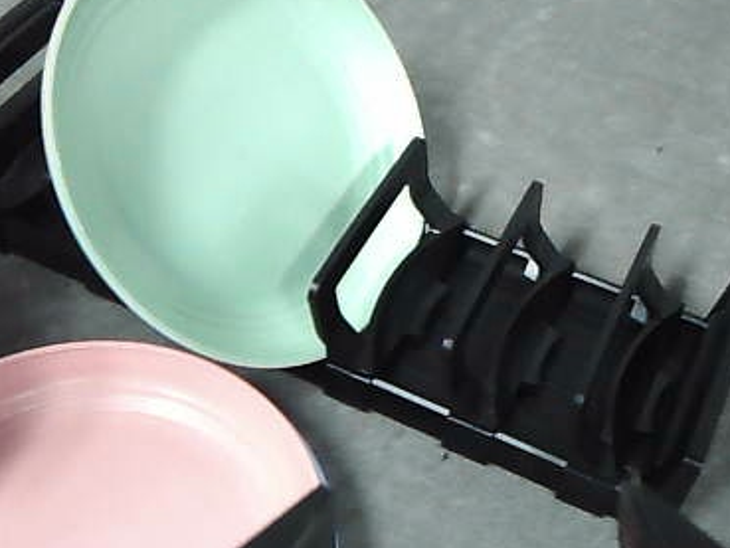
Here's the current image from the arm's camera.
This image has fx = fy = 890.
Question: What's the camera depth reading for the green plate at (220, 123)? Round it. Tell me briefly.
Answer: Around 42 cm.

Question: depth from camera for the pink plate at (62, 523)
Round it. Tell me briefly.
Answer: Close to 40 cm.

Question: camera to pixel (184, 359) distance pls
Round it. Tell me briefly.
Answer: Close to 42 cm.

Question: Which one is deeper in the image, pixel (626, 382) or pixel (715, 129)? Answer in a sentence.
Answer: Pixel (715, 129) is more distant.

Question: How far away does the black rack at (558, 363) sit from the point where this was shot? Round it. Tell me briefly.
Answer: 43 cm or so.

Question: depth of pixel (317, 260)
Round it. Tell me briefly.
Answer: 45 cm from the camera.

